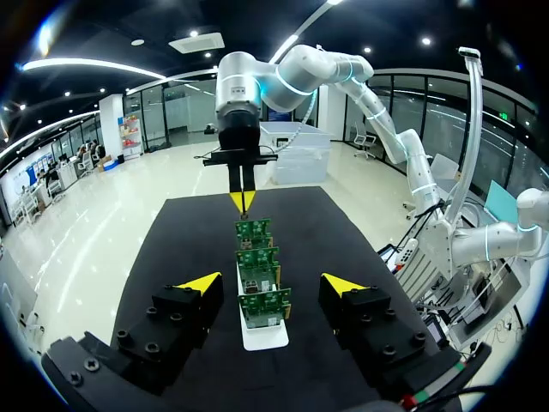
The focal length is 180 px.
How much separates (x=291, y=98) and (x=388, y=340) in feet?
1.504

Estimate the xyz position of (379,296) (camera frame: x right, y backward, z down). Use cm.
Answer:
(4.9, -6.8, 4.1)

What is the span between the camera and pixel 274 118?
447.0cm

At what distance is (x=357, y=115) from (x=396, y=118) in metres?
1.488

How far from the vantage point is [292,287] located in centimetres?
37.0

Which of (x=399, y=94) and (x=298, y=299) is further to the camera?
(x=399, y=94)

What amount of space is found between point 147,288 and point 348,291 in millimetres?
450

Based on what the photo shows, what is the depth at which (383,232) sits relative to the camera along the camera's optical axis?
1750mm

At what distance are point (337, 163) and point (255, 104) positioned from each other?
12.211ft

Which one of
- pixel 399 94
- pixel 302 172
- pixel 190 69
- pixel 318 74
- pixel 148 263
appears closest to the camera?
pixel 318 74

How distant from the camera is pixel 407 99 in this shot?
2.660 metres

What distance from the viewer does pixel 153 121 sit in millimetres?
4165

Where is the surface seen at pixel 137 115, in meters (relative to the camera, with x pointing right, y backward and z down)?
(-4.381, -3.855, -2.954)

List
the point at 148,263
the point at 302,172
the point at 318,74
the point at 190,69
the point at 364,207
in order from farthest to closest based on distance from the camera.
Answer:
1. the point at 190,69
2. the point at 302,172
3. the point at 364,207
4. the point at 148,263
5. the point at 318,74

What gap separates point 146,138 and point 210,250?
19.745 ft

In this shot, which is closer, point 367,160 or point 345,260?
point 345,260

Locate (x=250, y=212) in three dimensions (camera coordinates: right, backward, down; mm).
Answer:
(-91, -616, 11)

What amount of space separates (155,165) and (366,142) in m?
5.429

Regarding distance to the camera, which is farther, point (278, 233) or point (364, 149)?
point (364, 149)

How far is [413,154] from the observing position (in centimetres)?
56.9

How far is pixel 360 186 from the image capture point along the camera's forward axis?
272.0 cm

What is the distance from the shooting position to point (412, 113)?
266.2cm

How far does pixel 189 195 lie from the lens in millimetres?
2303
